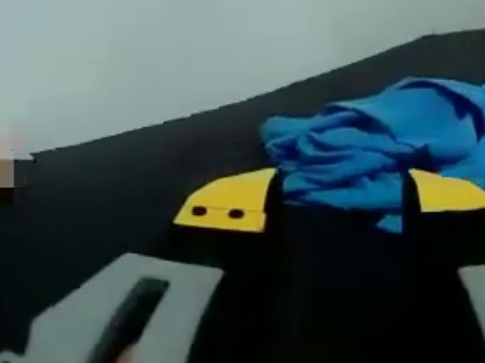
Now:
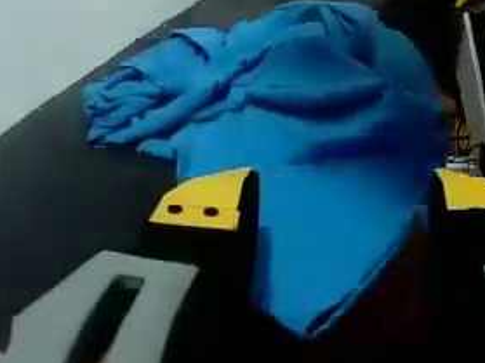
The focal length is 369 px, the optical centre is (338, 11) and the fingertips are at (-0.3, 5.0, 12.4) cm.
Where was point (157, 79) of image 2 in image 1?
[401, 134]
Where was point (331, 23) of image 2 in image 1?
out of view
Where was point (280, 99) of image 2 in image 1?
out of view
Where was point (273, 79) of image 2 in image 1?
out of view
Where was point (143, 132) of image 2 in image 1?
[387, 203]
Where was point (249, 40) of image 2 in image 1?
out of view
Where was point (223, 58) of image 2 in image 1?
out of view
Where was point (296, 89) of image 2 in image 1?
out of view
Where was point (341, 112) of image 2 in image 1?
out of view
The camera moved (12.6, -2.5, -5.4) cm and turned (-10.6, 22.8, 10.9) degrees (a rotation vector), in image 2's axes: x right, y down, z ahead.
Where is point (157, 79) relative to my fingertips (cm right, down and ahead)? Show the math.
In image 1: (401, 134)
Lens distortion: too large to triangulate
Depth by eye ≈ 31.4 cm
Right of the camera ≈ -17.1 cm
Down from the camera ≈ 6.4 cm
From the fingertips = (right, down, depth) - fingertips = (-17.1, 6.4, 31.4) - (-0.3, 5.0, 12.4) = (-16.8, 1.4, 19.0) cm
Would closing now pinch that exact spot? no
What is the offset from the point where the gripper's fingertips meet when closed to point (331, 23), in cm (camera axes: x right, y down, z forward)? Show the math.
In image 1: out of view, so can't triangulate
Depth by eye ≈ 25.0 cm
Right of the camera = (x - centre x) · depth / focal length = (331 - 338) · 25.0 / 369 = -0.5 cm
Down from the camera = (y - centre y) · depth / focal length = (23 - 11) · 25.0 / 369 = 0.8 cm
From the fingertips = (right, down, depth) - fingertips = (-0.5, 0.8, 25.0) - (-0.3, 5.0, 12.4) = (-0.2, -4.2, 12.6) cm
Would closing now pinch that exact spot? no
